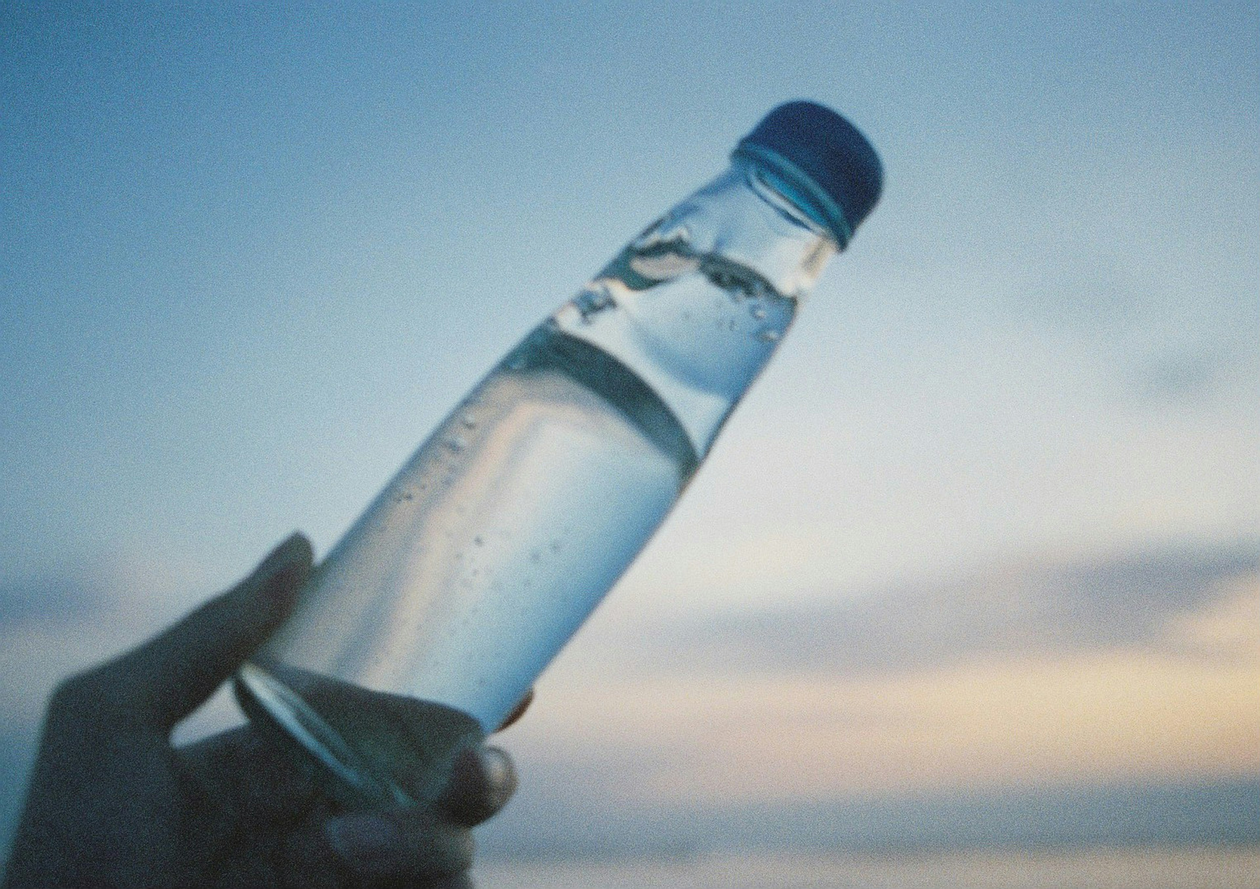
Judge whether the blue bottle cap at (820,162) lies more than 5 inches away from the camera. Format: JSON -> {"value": true}
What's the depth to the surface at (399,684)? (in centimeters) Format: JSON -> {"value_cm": 23.4}
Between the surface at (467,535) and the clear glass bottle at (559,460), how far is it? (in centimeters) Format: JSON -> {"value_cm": 3.0}
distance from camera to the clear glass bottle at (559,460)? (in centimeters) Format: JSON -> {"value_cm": 25.8}
